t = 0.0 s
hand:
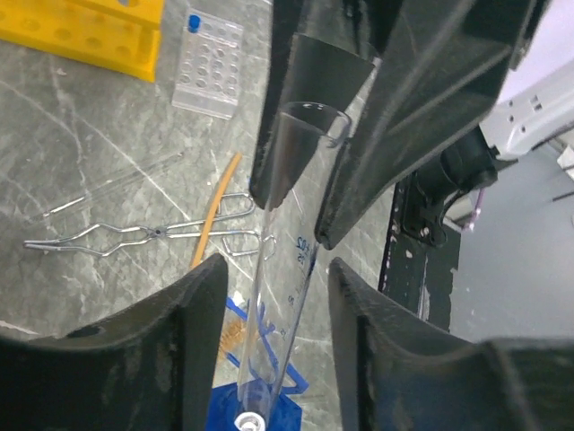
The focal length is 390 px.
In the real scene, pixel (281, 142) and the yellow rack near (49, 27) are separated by 0.456 meters, point to point.
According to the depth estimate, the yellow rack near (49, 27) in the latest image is 0.431 meters from the camera.
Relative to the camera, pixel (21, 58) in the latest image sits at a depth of 0.423 meters.
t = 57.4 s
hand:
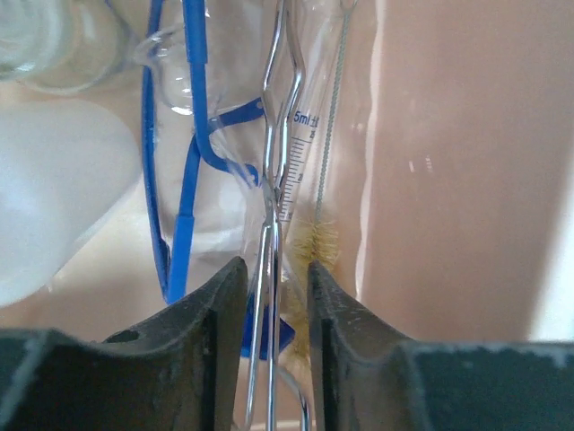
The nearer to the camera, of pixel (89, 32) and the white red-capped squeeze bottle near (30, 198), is the white red-capped squeeze bottle near (30, 198).
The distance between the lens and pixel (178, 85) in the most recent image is 0.186 meters.
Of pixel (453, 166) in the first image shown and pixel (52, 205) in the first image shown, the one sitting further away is pixel (453, 166) in the first image shown.
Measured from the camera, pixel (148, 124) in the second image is 0.194 meters away.
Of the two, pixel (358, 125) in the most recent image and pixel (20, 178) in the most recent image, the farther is pixel (358, 125) in the most recent image.
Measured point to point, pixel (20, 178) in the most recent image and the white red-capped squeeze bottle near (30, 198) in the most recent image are 0.006 meters apart.
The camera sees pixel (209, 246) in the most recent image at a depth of 0.218 meters.
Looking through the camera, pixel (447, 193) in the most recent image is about 0.227 meters away.
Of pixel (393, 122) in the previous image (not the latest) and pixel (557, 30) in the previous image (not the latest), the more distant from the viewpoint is pixel (557, 30) in the previous image (not the latest).
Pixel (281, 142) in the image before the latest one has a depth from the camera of 0.109 meters.
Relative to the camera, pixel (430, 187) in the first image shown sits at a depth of 0.568 meters.
